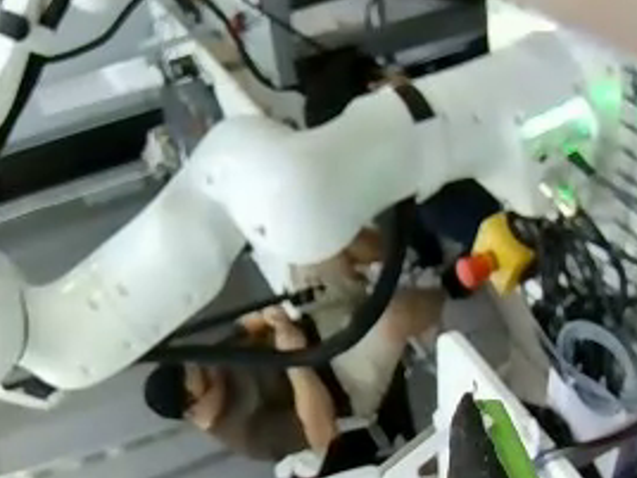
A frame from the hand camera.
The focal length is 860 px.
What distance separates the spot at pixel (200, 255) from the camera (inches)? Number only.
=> 32.4
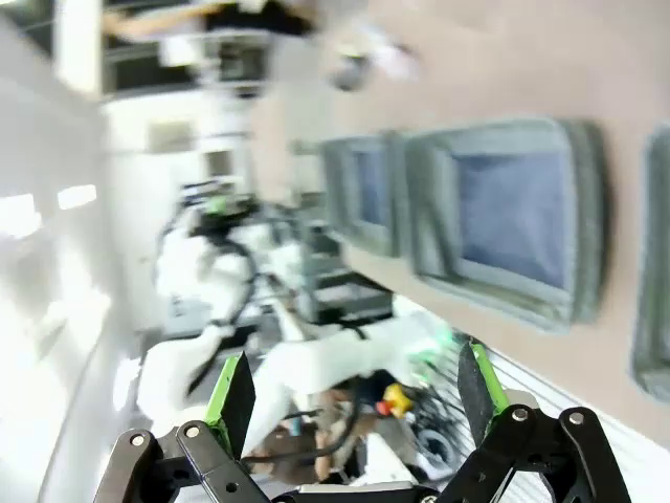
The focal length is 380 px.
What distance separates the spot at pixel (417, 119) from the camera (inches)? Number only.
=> 24.5
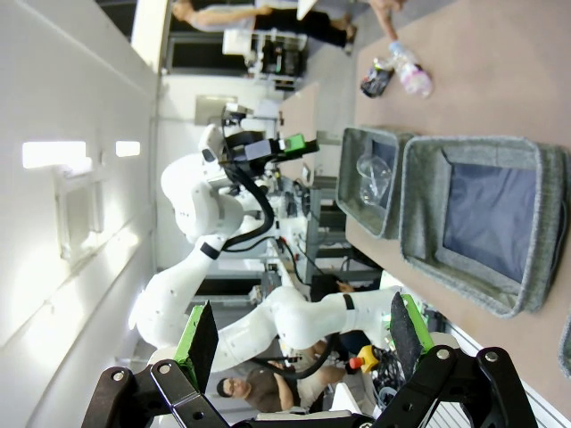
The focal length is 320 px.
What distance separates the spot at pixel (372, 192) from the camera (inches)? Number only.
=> 32.3
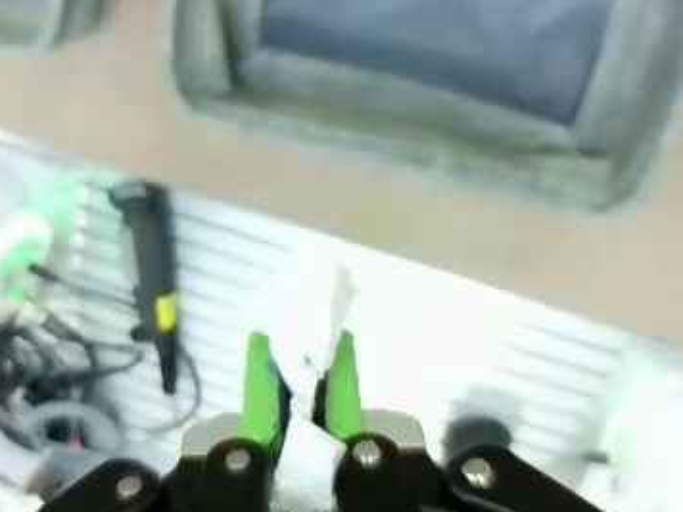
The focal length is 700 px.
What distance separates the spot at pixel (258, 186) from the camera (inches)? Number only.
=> 19.5
